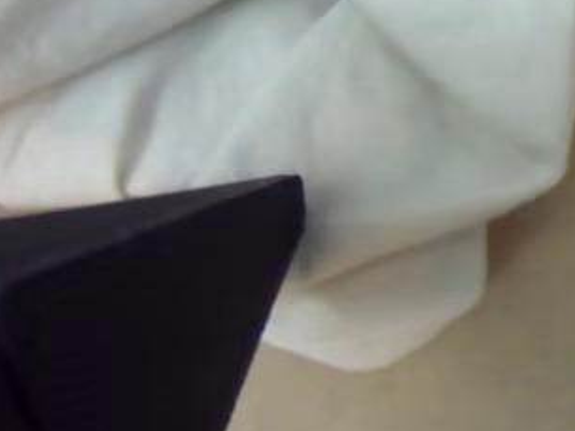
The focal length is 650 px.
Along the camera's optical axis, how much farther is pixel column 460, row 235 than pixel column 261, row 246?
[A] 4.9 centimeters
[B] 3.4 centimeters
[C] 2.3 centimeters
[D] 7.0 centimeters
[C]

Tell me the distance from the camera to pixel column 239, row 157.
[A] 5.2 centimeters
[B] 18.9 centimeters
[C] 8.0 centimeters
[D] 12.3 centimeters
[D]

in the picture how much farther away pixel column 313, row 10 is than pixel column 144, row 265
[A] 2.9 centimeters
[B] 5.3 centimeters
[C] 1.6 centimeters
[B]

Tell me if pixel column 154, row 67 is nearer to the camera than 9 centimeters.
[A] Yes
[B] No
[B]

Please verify whether the lens is less than 8 centimeters from pixel column 38, row 135.
[A] Yes
[B] No
[B]

Pixel column 144, row 265 is how far from pixel column 261, row 246?
[A] 4.7 centimeters
[B] 3.2 centimeters
[B]

